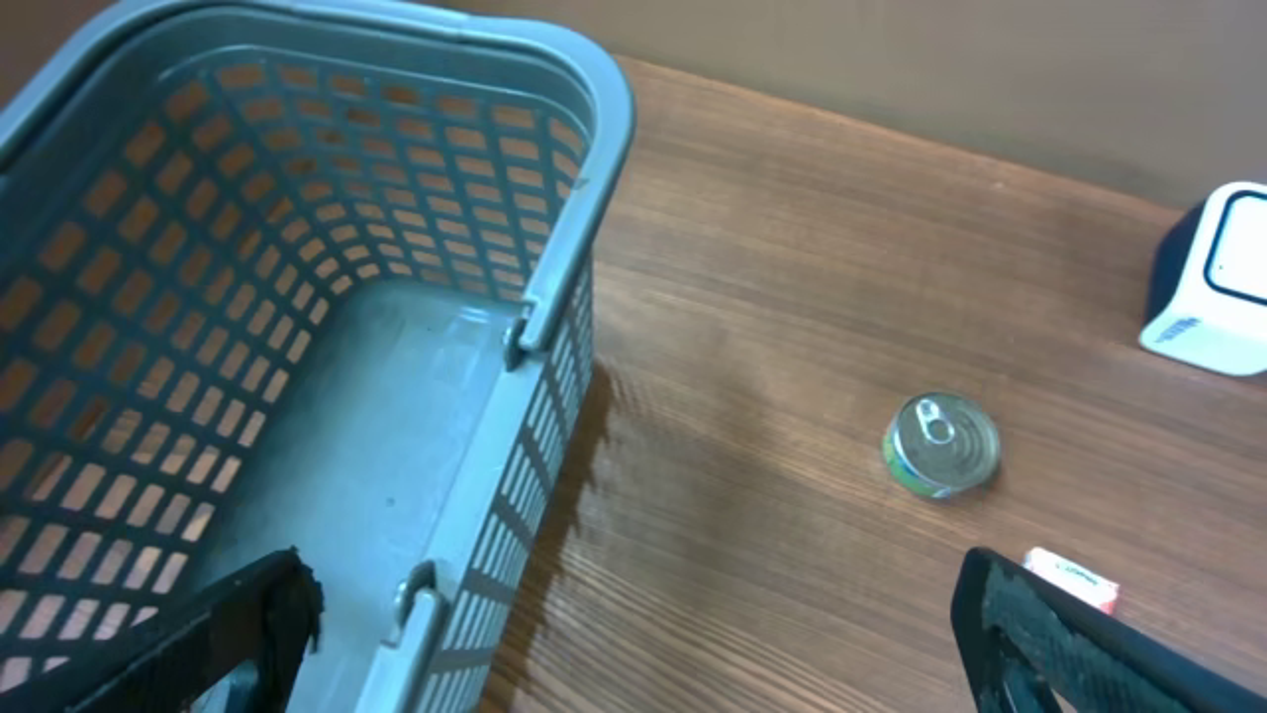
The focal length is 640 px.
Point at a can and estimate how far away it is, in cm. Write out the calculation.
Pixel: (939, 448)
Opposite edges: (883, 445), (998, 445)
Apparent size = 998 - 883 = 115 px
Physical size: about 8.0 cm
Depth = focal length * physical size / apparent size = 640 * 8.0 / 115 = 44.5 cm
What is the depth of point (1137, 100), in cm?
54.4
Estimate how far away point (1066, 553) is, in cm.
46.3
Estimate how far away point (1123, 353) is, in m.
0.529
